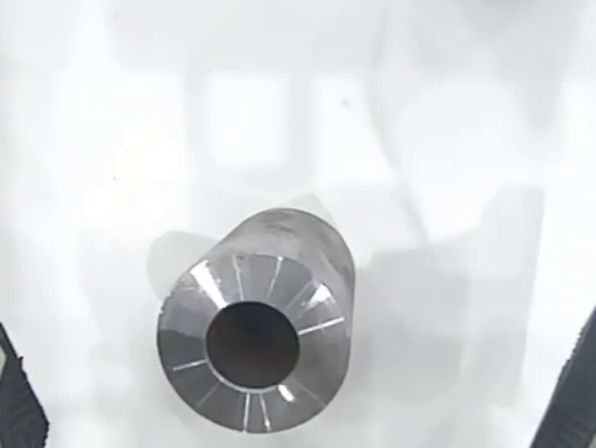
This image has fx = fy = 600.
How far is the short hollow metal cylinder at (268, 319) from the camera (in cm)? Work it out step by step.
Physical span ≈ 3.7 cm
Edges: (162, 313), (350, 325)
Span in pixels = √((350 − 162)² + (325 − 313)²) = 188 px
Distance from the camera = focal length × physical span ÷ span in pixels = 600 × 3.7 ÷ 188 = 11.8 cm
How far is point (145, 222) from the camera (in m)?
0.161
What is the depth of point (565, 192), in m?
0.147
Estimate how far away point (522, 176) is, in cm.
14.7
